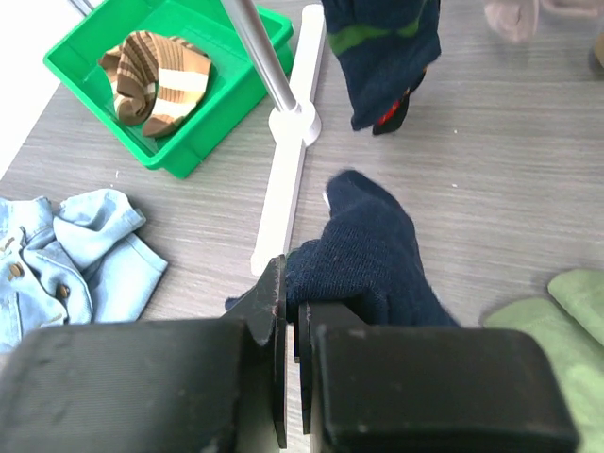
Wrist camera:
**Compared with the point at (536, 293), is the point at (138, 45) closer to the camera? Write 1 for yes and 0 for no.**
0

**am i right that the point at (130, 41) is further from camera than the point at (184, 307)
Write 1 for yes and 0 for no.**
1

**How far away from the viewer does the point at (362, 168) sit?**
40.2 cm

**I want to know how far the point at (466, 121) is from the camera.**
38.7 cm

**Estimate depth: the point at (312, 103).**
45.4 cm

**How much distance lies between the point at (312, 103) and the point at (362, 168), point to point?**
11.6 cm

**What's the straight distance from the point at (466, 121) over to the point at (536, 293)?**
18.7 cm

